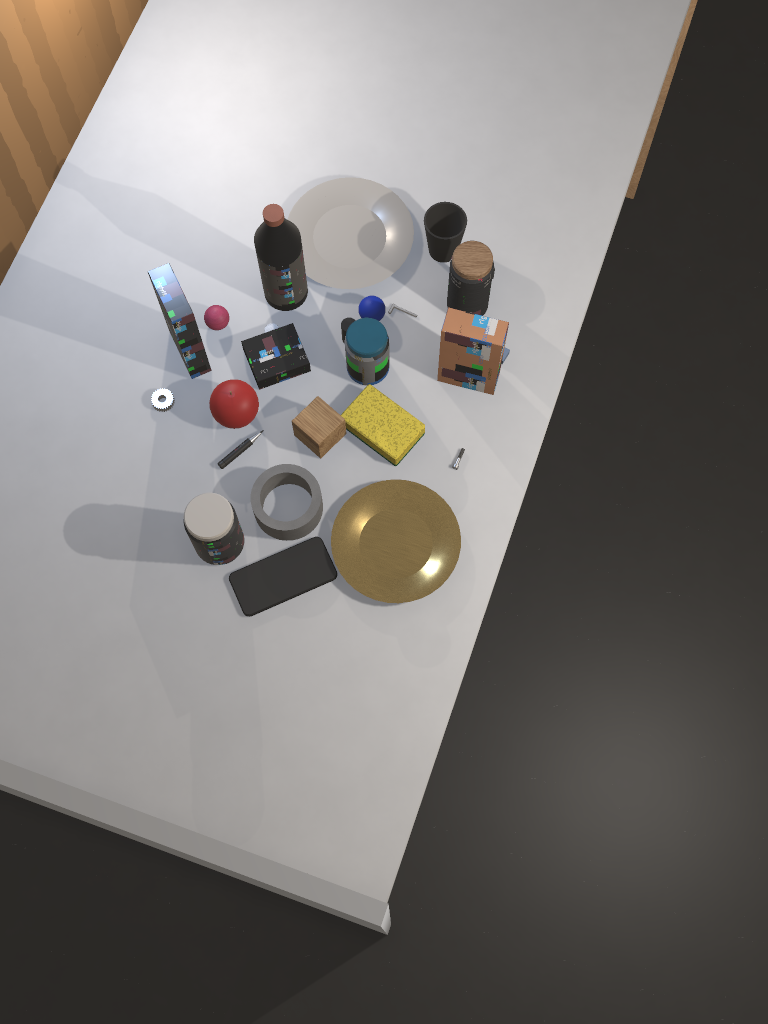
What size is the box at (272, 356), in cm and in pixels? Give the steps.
Physical size ≈ 8.6 cm
Edges: (250, 365), (302, 346)
Size in pixels = √((302 - 250)² + (365 - 346)²) = 55 px
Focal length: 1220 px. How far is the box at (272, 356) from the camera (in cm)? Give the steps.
Depth = focal length · physical size / size in pixels = 1220 · 8.6 / 55 = 190.8 cm
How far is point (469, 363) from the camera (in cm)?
180.5
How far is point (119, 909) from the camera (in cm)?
231.3
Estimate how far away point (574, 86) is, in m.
2.07
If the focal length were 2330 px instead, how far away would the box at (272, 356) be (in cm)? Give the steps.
Depth = focal length · physical size / size in pixels = 2330 · 8.6 / 55 = 364.3 cm
